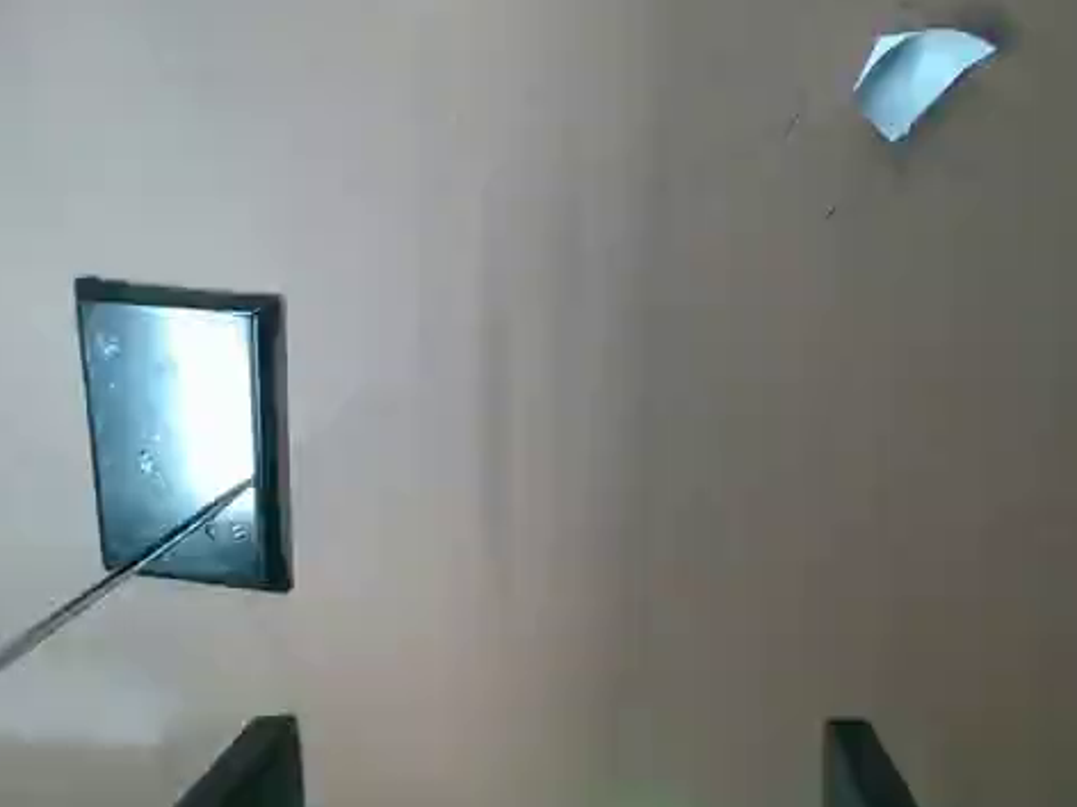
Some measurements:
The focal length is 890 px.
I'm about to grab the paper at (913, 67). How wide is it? 0.044 m
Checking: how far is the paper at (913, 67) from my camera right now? 0.485 m
